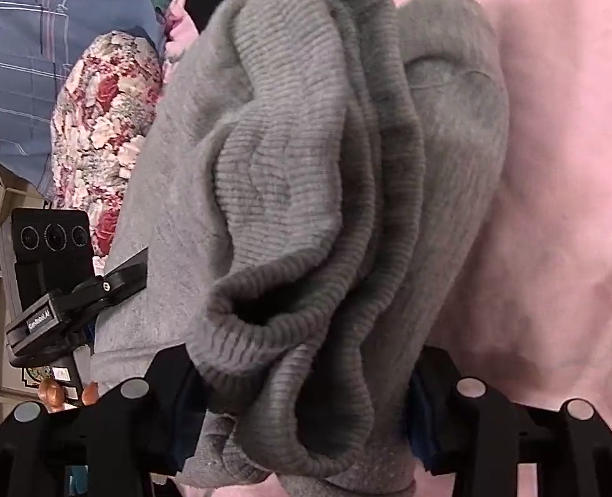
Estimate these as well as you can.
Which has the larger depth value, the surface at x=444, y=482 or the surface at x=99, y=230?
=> surface at x=99, y=230
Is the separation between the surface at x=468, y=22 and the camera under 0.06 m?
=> no
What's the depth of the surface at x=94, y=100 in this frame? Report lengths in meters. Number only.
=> 0.644
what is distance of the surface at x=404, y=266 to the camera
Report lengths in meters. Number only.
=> 0.088
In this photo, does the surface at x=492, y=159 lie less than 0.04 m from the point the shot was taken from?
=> no
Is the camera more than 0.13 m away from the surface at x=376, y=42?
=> no
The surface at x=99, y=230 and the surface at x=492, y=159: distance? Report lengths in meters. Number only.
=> 0.676
